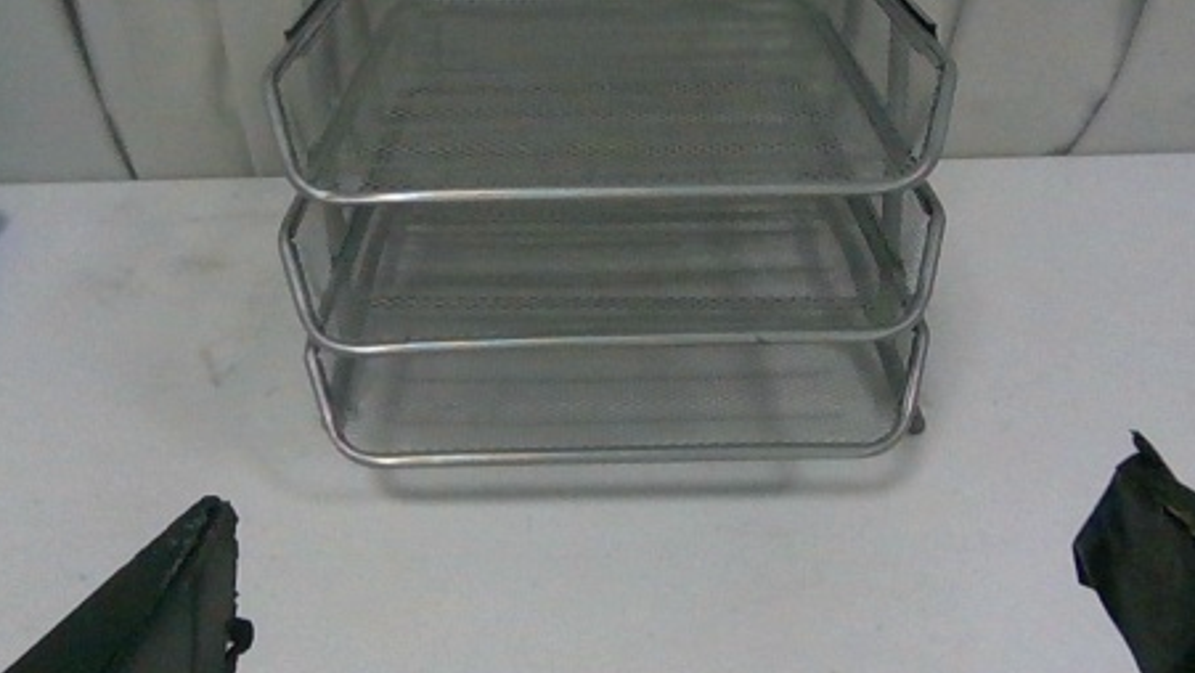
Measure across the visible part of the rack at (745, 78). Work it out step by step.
Physical size ≈ 24.7 cm
Edges: (280, 141), (945, 125)
Apparent size = sqrt((945 - 280)^2 + (141 - 125)^2) = 665 px
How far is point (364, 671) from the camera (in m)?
0.41
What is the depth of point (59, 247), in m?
0.70
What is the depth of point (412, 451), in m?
0.48
